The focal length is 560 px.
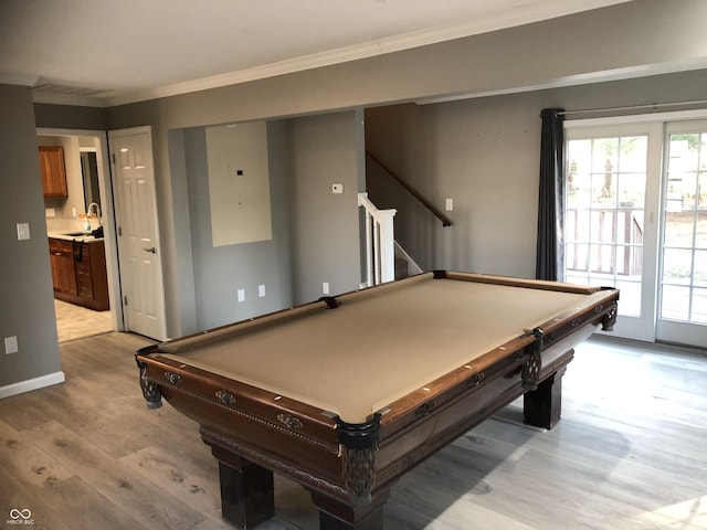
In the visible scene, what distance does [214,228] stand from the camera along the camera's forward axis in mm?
5262

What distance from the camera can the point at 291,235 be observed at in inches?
228

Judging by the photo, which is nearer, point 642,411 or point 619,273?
point 642,411

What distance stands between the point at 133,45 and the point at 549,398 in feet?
10.3

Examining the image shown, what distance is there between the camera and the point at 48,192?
754 centimetres

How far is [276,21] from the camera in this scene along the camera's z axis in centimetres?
280

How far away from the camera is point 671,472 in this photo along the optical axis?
277 cm

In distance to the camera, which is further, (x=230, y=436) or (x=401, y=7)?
(x=401, y=7)

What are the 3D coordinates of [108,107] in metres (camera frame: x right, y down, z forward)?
(-2.37, -1.53, 5.39)

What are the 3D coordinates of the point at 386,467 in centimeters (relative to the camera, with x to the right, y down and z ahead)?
(10, 60, 165)

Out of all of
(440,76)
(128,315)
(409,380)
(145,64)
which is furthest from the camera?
(128,315)

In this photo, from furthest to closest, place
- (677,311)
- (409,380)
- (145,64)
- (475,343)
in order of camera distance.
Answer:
(677,311) → (145,64) → (475,343) → (409,380)

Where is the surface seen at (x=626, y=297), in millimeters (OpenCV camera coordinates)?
(2414, 288, 4910)

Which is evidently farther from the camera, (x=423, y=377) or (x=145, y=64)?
(x=145, y=64)

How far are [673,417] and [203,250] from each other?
13.0 ft

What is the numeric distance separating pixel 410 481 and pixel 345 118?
3316 millimetres

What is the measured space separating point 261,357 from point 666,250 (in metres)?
3.93

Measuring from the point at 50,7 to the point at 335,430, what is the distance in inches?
87.7

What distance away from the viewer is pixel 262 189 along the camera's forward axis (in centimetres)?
553

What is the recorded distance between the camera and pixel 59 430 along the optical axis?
3477mm

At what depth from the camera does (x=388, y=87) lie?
10.9 feet

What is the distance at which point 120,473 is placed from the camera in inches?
115

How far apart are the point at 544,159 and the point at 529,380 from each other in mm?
3164
